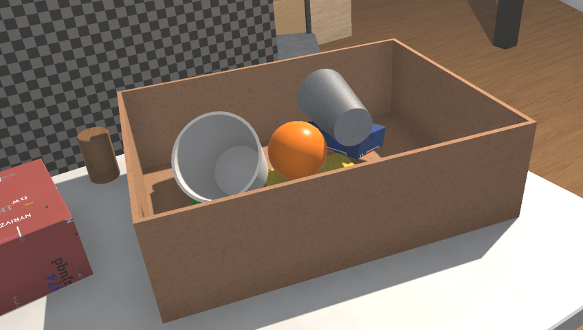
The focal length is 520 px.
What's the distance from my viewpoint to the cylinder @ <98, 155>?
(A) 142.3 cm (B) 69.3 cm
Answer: B
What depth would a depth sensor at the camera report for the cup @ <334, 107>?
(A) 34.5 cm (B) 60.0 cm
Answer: B
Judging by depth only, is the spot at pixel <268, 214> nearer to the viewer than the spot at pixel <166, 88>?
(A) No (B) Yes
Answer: B
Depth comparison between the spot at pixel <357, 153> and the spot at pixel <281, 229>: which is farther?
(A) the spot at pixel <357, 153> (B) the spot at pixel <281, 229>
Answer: A
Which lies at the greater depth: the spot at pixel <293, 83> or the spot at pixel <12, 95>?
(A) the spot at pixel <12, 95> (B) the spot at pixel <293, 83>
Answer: A
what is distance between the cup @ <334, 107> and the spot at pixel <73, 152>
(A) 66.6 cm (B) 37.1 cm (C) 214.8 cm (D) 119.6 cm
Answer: A
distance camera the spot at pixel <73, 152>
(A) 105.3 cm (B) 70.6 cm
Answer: A
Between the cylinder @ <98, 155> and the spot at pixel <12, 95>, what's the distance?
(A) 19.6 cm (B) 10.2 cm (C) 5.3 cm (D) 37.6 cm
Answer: D
